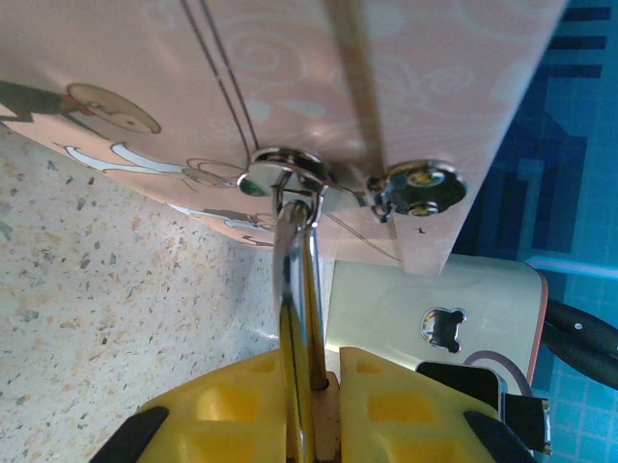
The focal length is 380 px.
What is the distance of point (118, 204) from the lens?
11.2cm

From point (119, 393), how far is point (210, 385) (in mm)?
74

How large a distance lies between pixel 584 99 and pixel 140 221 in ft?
2.160

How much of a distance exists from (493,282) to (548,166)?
12.13 inches

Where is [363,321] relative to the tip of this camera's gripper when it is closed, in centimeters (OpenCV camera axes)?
(5.6, 6.2, 30.4)

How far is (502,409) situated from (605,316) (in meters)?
0.483

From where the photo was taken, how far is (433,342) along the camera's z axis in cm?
37.3

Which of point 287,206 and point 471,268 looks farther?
point 471,268

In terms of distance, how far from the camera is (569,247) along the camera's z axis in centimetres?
54.6

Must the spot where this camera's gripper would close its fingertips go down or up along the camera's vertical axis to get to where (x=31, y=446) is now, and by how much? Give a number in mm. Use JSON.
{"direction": "down", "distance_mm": 22}

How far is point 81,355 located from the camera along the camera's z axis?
10.7 centimetres

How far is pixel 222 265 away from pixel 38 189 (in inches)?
3.77

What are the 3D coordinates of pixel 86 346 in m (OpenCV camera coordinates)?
(-0.065, 0.034, 0.109)

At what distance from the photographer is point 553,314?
0.428 metres

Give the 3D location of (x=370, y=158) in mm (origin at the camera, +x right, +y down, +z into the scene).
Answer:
(10, -11, 59)

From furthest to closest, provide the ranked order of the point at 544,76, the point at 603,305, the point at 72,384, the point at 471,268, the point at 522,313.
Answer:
1. the point at 544,76
2. the point at 603,305
3. the point at 471,268
4. the point at 522,313
5. the point at 72,384

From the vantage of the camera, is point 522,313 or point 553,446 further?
point 553,446

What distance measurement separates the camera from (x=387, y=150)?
56 mm

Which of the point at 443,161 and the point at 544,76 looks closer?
the point at 443,161

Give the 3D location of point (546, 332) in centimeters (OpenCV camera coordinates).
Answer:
(27.6, 11.8, 43.3)

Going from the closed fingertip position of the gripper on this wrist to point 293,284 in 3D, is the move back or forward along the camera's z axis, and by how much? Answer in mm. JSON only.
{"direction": "back", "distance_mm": 31}

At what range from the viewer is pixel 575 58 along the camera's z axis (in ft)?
1.824

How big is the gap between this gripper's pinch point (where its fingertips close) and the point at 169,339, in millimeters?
78

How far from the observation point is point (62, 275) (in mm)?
98

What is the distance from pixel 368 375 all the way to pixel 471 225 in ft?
1.865

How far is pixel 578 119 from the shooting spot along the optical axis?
0.551m

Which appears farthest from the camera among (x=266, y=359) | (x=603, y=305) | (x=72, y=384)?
(x=603, y=305)
